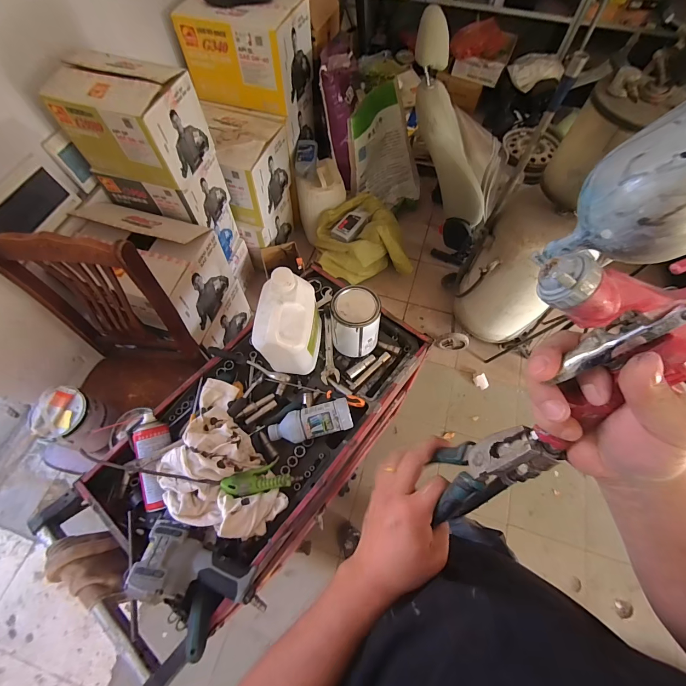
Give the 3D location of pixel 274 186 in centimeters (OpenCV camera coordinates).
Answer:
(-32.7, -74.7, 159.5)

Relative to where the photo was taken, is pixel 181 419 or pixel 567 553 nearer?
pixel 181 419

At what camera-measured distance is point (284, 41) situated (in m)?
1.331

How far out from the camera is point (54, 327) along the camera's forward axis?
3.721 feet

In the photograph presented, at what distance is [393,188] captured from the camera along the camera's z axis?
6.715 ft

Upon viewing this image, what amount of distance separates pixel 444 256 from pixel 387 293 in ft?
1.263

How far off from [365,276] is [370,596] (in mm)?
1524

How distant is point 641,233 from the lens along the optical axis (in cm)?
18.4

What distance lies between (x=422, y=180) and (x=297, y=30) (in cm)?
101.5

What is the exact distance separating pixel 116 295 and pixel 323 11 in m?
1.579

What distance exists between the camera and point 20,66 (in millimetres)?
975

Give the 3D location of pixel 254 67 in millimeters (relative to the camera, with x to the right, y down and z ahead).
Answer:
(-365, -1138, 1383)

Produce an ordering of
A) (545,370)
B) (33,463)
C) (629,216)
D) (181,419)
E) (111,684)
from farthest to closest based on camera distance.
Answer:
(33,463) → (111,684) → (181,419) → (545,370) → (629,216)

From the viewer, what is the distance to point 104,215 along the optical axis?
118.2 cm

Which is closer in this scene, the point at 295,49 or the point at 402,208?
the point at 295,49

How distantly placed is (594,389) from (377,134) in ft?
6.304

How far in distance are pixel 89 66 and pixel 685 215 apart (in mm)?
1397

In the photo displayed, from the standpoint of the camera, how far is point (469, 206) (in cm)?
153.8

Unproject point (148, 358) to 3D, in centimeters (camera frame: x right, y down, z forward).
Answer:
(-70.8, 5.5, 121.8)

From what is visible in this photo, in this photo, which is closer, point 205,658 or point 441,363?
point 205,658

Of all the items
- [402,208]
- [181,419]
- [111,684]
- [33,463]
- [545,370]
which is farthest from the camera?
[402,208]

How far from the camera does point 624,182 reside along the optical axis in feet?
0.597

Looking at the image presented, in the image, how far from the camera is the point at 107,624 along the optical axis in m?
0.549
